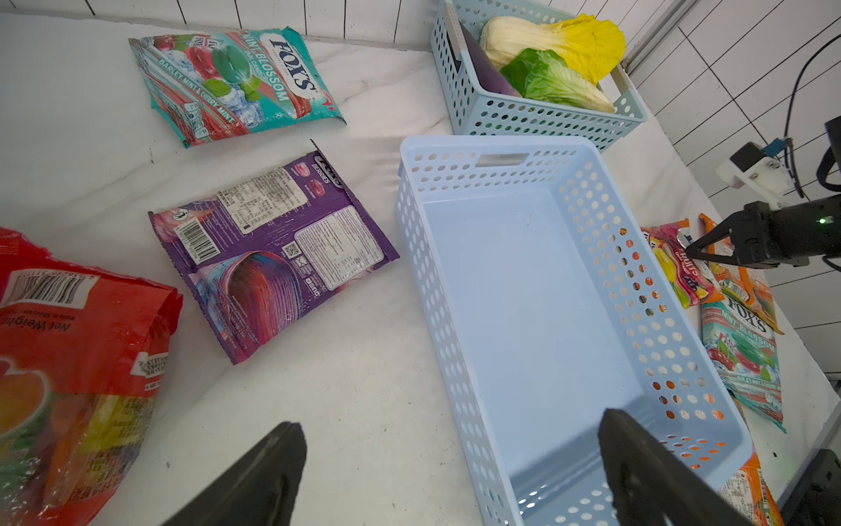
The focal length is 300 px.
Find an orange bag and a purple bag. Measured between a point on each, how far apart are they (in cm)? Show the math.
Orange bag: at (89, 322), depth ≈ 17.0 cm
Purple bag: at (267, 247), depth ≈ 24.4 cm
Offset in the image plane ≈ 7.5 cm
Depth offset = 24.4 - 17.0 = 7.4 cm
Straight-line distance = √(offset in the image plane² + depth offset²) = √(7.5² + 7.4²) = 10.5 cm
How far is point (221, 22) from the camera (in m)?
0.338
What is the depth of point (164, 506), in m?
0.188
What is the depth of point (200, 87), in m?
0.277
